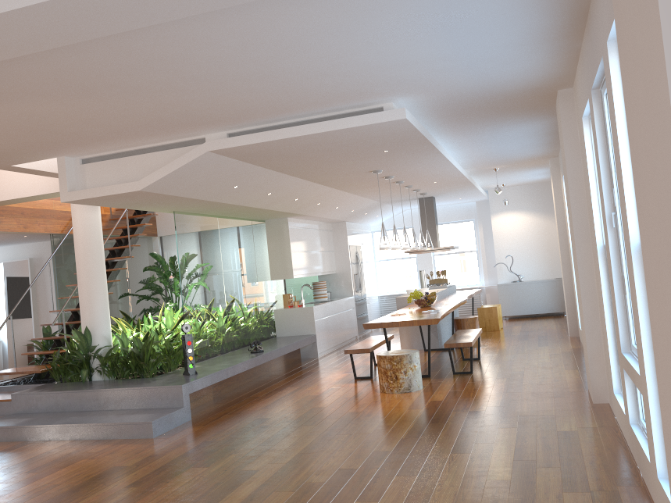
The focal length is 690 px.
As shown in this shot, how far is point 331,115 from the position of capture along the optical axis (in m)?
6.01

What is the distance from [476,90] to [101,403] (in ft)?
15.7

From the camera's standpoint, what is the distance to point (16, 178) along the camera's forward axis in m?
8.10

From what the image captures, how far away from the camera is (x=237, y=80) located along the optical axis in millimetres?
4694

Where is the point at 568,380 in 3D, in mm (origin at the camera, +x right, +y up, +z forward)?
(2354, -1309, 7112)

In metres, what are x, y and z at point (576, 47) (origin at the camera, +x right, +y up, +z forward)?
(1.65, 1.40, 4.80)

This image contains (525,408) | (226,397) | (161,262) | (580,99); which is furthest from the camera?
(161,262)

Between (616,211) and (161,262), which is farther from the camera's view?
(161,262)

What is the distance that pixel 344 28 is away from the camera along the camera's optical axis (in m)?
3.91

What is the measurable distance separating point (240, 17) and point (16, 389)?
6232mm

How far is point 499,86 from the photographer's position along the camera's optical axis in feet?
18.7

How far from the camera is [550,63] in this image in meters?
5.15

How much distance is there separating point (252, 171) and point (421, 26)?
3657 millimetres

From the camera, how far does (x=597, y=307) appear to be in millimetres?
5975

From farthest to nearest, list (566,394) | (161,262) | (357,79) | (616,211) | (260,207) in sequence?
1. (161,262)
2. (260,207)
3. (566,394)
4. (357,79)
5. (616,211)

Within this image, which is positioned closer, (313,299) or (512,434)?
(512,434)

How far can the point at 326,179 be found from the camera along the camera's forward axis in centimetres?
891

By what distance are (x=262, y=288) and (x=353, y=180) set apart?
100 inches

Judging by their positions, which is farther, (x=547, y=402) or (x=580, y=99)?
(x=547, y=402)

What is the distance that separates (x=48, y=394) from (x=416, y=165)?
16.3 ft

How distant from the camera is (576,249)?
6.02 m

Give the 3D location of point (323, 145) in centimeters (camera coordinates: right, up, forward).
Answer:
(-12, 99, 650)

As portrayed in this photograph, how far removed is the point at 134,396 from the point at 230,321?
273cm
